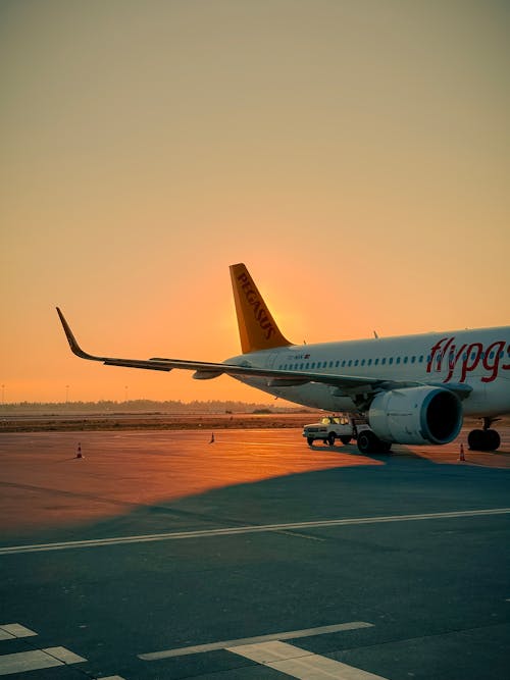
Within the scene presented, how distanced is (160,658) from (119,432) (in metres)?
42.5

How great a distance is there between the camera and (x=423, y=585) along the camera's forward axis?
790cm

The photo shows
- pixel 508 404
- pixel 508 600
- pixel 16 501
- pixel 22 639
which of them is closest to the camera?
pixel 22 639

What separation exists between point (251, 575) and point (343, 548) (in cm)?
188

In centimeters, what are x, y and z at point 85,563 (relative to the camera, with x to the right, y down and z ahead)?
(-190, 250, 903)

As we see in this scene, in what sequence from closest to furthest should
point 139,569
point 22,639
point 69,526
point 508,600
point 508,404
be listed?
point 22,639, point 508,600, point 139,569, point 69,526, point 508,404

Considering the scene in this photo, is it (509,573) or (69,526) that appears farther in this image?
(69,526)

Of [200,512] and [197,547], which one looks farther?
[200,512]

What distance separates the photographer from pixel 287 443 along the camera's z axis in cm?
3447

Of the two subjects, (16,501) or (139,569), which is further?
(16,501)

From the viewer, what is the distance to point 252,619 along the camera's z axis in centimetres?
666

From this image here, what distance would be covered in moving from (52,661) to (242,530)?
5.94 meters

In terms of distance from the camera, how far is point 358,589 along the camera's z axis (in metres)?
7.73

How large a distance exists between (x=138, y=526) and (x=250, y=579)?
3.84 meters

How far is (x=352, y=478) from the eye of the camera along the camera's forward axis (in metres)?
19.1

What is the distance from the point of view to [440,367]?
28.0 meters

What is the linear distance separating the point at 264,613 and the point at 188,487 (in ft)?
33.1

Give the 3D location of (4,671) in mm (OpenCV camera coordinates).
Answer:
(-1663, 2202, 5363)

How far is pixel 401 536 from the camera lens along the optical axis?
35.6 ft

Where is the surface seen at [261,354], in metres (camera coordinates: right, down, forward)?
(0.32, 0.70, 39.41)

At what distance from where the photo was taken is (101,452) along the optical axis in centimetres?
2864

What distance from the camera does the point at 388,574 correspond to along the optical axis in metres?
8.42

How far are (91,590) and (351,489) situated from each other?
31.6 ft
